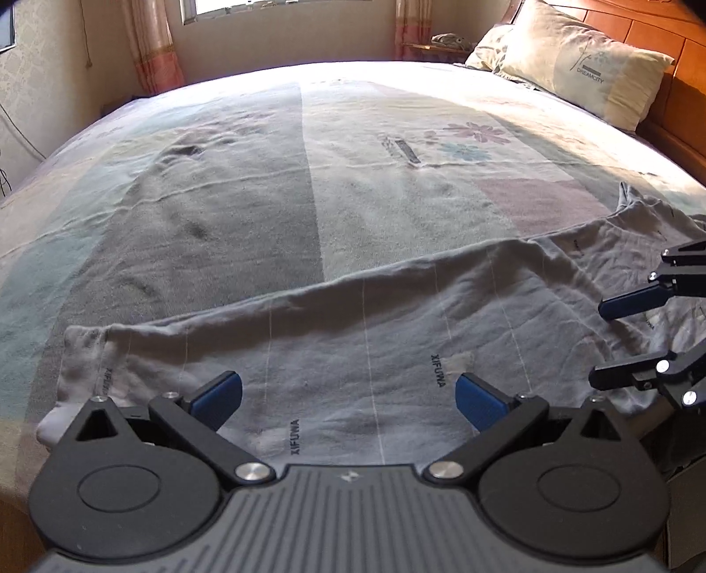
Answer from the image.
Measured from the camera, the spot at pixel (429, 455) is 5.3 inches away.
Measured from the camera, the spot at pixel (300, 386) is 6.4 inches away.
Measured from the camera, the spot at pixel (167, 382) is 6.3 inches away.
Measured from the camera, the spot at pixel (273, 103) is 22.7 inches away.
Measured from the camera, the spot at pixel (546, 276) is 8.3 inches away.
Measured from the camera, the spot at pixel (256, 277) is 8.7 inches away.
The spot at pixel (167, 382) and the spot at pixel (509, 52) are 59.3 inches apart.
